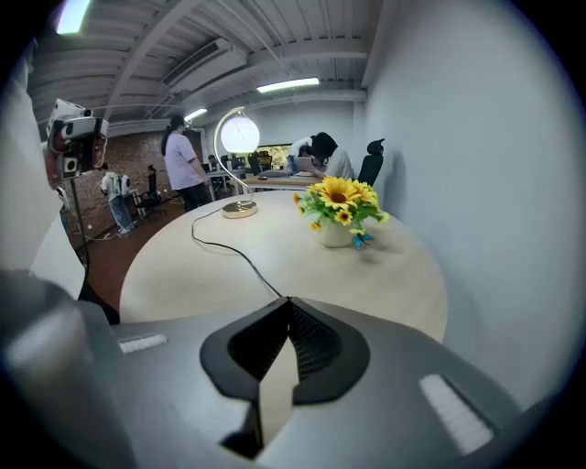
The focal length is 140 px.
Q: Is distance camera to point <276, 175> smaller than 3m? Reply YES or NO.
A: YES
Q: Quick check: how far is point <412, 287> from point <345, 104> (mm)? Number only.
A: 4577
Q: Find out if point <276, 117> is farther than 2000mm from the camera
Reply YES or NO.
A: YES
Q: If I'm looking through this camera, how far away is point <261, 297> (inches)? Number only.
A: 8.9
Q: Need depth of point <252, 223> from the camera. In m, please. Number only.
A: 0.483
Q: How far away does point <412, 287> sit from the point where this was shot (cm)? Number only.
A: 20.6
